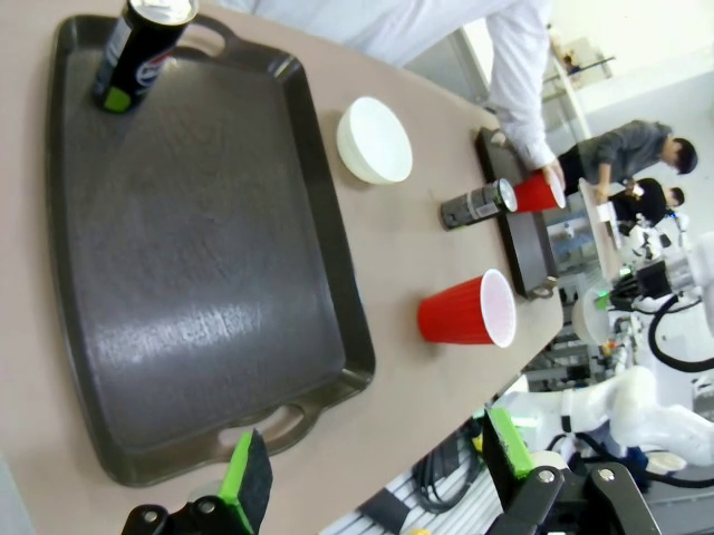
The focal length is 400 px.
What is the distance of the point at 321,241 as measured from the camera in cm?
43.1

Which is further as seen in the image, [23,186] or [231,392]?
[231,392]

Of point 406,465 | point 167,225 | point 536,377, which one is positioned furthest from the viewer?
point 536,377

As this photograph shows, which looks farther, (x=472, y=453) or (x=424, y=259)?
(x=472, y=453)

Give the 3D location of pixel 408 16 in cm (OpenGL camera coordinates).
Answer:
(8.9, 38.1, -50.4)

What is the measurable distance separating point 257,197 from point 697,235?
3.26m

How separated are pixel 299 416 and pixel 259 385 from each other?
0.05 meters

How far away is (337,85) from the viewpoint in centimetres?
49.7

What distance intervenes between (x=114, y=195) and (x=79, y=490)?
232 mm

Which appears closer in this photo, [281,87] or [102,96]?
[102,96]

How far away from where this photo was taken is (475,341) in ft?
1.58

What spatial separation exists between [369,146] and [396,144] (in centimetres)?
4.4

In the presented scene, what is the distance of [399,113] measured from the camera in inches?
23.06

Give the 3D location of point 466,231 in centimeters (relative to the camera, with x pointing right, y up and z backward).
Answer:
(20.1, 7.6, -66.0)

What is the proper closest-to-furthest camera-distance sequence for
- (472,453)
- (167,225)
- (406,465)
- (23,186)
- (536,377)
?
1. (23,186)
2. (167,225)
3. (406,465)
4. (472,453)
5. (536,377)

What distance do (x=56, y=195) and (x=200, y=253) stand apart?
135 millimetres

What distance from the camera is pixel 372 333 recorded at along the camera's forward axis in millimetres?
463

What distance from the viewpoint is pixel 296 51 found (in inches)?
17.99

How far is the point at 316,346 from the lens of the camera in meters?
0.41

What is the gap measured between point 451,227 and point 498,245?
176mm

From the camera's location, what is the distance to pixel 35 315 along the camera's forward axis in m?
0.23

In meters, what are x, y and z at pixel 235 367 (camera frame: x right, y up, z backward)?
(-0.100, -0.081, -0.345)

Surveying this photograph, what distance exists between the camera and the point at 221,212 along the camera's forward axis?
1.171 ft
